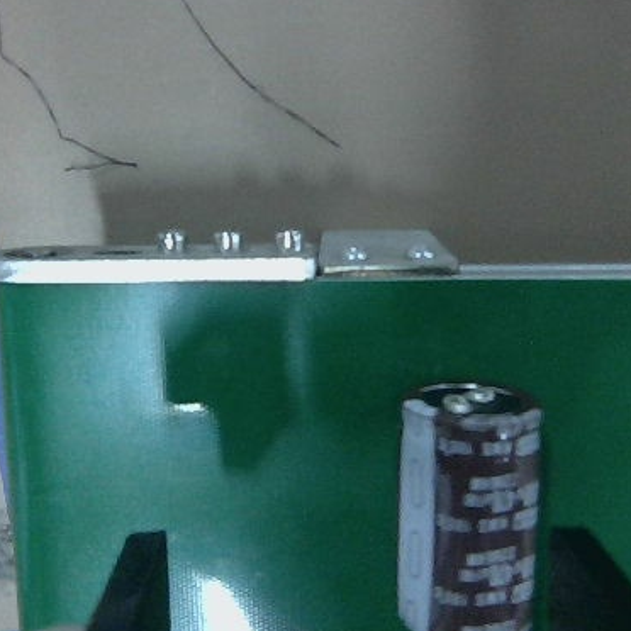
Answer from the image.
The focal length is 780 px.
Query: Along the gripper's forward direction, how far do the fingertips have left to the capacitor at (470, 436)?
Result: 0.6 inches.
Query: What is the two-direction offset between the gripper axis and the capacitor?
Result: Right 1.1 inches / up 0.8 inches.
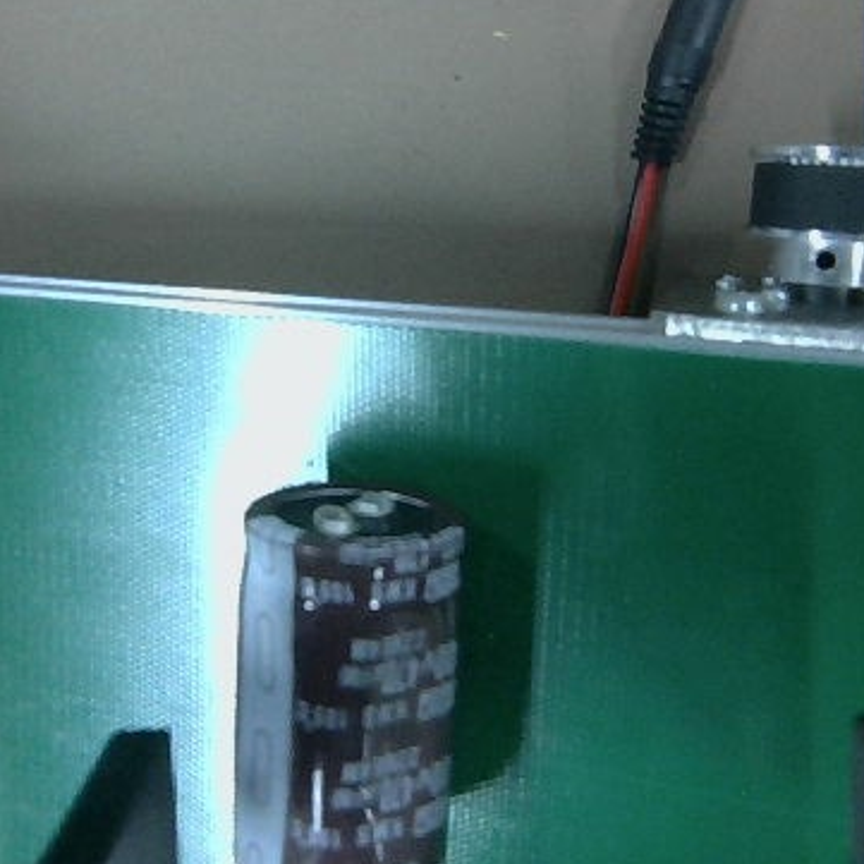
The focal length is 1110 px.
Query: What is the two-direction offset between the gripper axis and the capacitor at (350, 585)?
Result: Left 0.8 inches / up 1.1 inches.
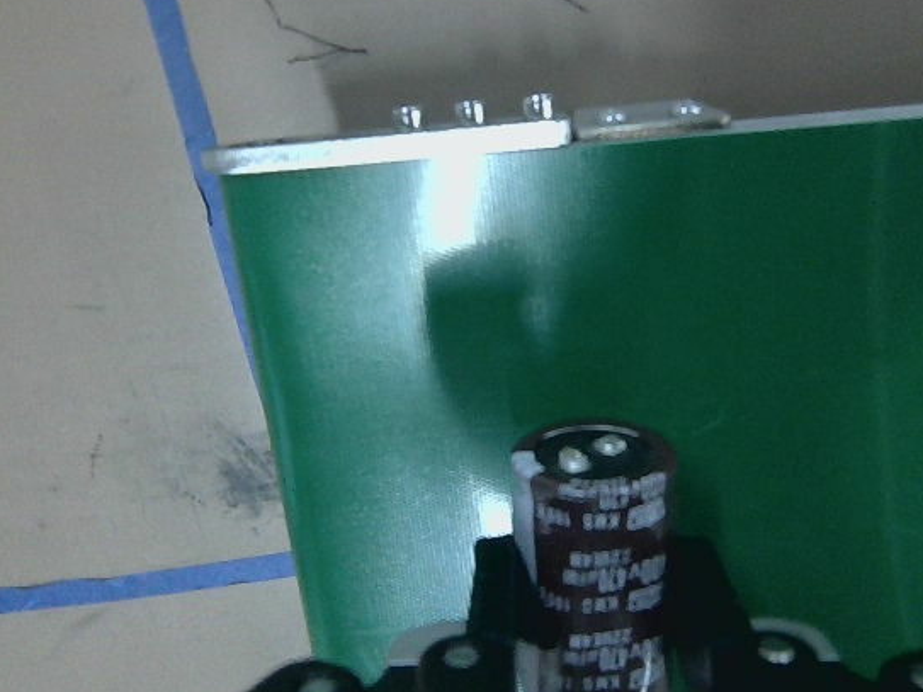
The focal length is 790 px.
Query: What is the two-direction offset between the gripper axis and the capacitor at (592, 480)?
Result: Left 0.1 inches / up 1.1 inches.
